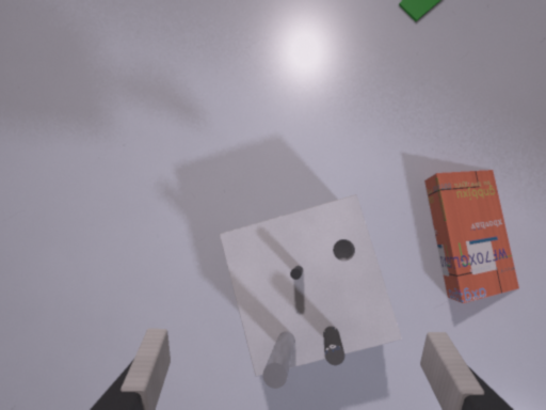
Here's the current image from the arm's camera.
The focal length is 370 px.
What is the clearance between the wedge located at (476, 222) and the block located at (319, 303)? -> 5.1 centimeters
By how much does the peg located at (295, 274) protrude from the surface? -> 2.9 centimeters
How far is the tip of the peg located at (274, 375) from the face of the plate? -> 5.7 centimeters
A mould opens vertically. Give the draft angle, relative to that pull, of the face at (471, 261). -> 60°
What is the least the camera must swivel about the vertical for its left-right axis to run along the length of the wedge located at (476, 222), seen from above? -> 82°
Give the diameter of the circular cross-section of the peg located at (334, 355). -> 0.9 centimeters
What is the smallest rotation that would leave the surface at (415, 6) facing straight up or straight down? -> 0°
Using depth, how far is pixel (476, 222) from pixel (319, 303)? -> 13.7 centimeters
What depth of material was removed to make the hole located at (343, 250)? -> 1.6 centimeters
